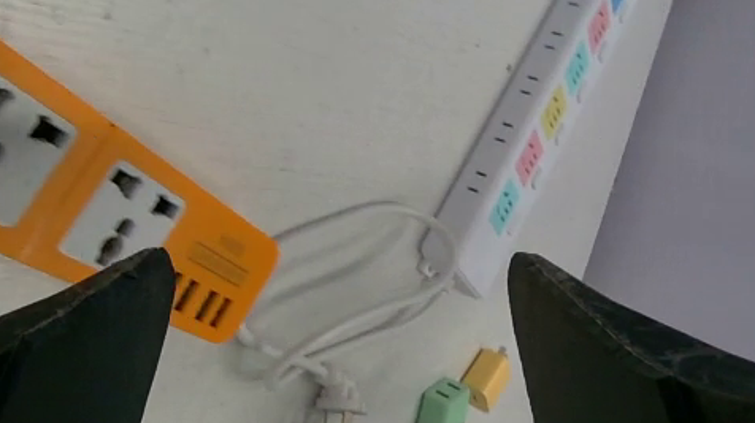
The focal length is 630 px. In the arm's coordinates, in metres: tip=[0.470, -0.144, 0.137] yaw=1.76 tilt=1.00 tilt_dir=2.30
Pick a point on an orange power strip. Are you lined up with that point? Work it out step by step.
Orange power strip: at (40, 167)
Spot straight below the gripper: (127, 179)
Offset right in the image: about -0.026 m
Offset up in the image: about 0.012 m
Image right, in the arm's axes = (cos(yaw), sin(yaw)) = (cos(1.76), sin(1.76)) = (-0.188, 0.982)
Image up, in the arm's axes = (-sin(yaw), cos(yaw)) = (-0.982, -0.188)
Move = offset right * image right + offset up * image up = -0.026 * (-0.188, 0.982) + 0.012 * (-0.982, -0.188) = (-0.007, -0.028) m
Target = tip + move = (0.470, -0.144) + (-0.007, -0.028) = (0.463, -0.172) m
Distance to move = sqrt((-0.007)^2 + (-0.028)^2) = 0.029 m
Lined up (within 0.02 m)? 0.029 >= 0.02, so no
